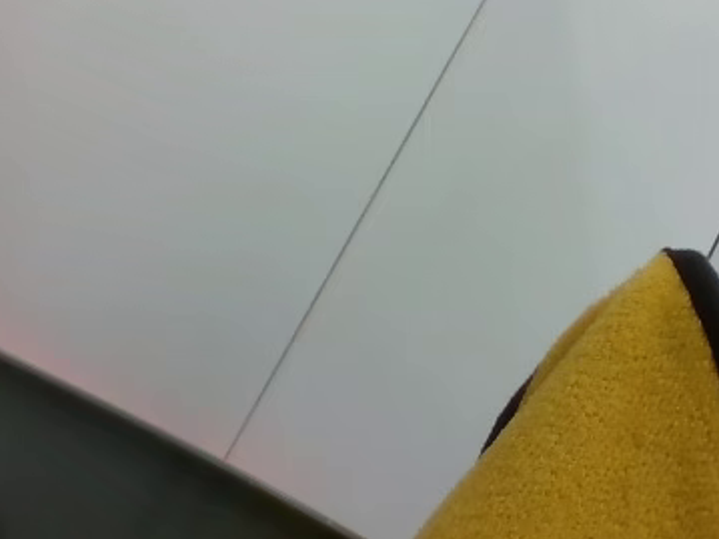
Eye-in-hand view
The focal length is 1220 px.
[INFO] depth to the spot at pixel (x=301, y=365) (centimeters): 66.0
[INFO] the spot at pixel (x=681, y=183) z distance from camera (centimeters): 92.9
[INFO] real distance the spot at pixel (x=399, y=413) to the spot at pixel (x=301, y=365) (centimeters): 9.8
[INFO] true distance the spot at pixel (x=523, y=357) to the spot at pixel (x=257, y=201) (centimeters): 28.6
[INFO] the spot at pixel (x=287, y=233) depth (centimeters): 63.0
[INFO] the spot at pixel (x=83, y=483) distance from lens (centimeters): 29.6
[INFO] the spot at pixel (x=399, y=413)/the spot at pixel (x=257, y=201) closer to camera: spot at pixel (x=257, y=201)
